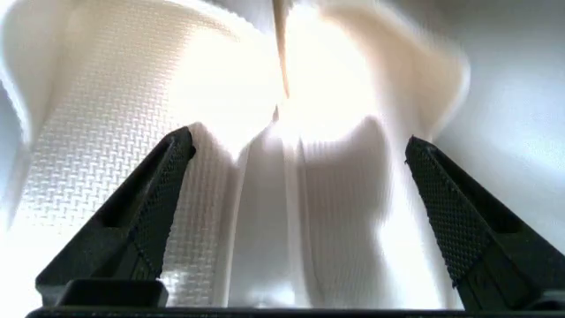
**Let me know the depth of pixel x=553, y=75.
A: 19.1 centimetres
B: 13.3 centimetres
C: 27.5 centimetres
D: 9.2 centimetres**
C

